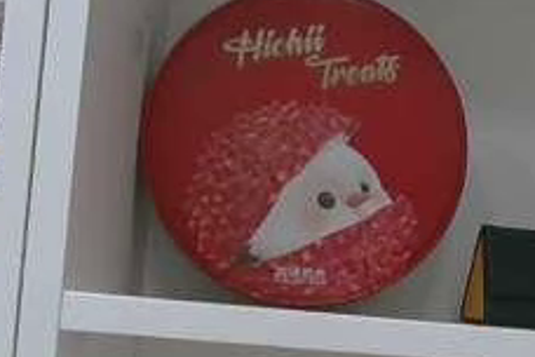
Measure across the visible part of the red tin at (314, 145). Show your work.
Real size ≈ 21.5 cm
Opposite edges: (141, 145), (468, 145)
Size in pixels = 468 - 141 = 327 px
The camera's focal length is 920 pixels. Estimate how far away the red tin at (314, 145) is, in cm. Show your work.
Depth = focal length × real size / size in pixels = 920 × 21.5 / 327 = 60.5 cm
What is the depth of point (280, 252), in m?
0.604
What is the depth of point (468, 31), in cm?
70.2
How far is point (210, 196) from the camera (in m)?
0.599
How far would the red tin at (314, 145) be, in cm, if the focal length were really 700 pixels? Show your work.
Depth = focal length × real size / size in pixels = 700 × 21.5 / 327 = 46.0 cm
